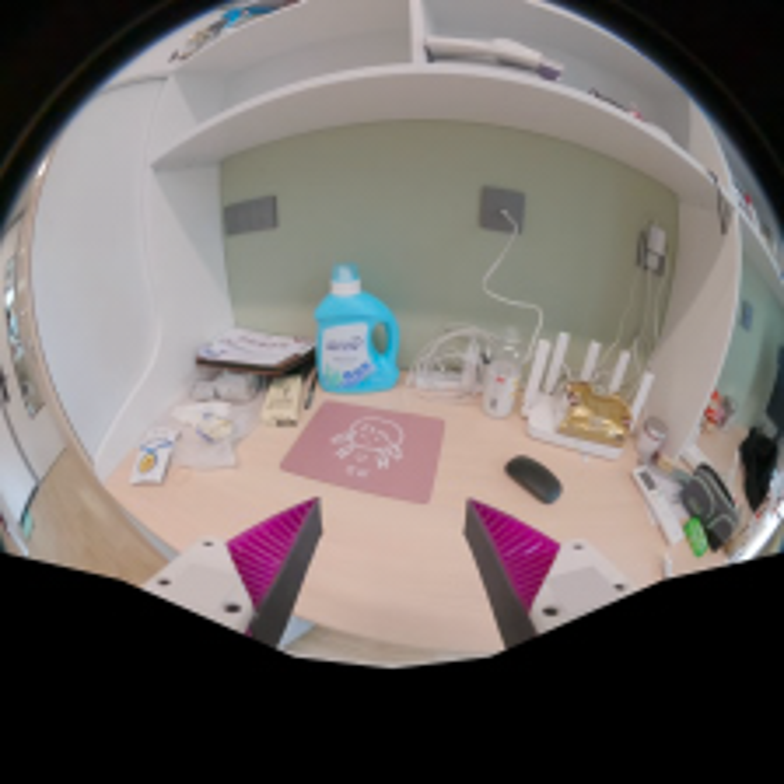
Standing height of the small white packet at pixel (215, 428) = 1.8 inches.
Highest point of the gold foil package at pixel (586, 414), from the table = 4.4 inches.
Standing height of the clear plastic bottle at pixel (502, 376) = 7.0 inches.
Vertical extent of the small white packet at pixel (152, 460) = 0.8 inches.
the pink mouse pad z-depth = 21.2 inches.
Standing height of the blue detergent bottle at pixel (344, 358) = 10.1 inches.
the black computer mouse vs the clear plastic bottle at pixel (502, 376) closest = The black computer mouse.
